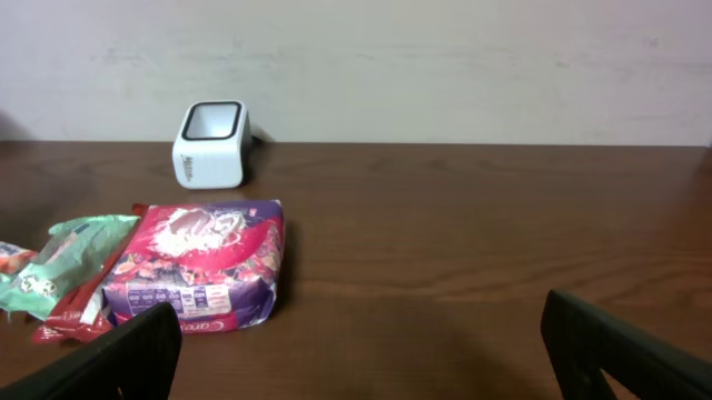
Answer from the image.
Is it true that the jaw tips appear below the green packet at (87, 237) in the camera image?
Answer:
Yes.
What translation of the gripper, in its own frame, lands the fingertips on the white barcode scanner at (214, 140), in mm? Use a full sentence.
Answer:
Move 181 millimeters to the left, 54 millimeters down and 380 millimeters forward.
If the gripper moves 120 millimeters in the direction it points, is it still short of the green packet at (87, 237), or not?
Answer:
yes
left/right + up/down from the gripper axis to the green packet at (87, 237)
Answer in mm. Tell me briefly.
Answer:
Move 247 millimeters to the left and 99 millimeters down.
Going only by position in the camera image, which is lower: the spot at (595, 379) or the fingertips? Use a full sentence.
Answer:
The spot at (595, 379) is lower in the camera image.
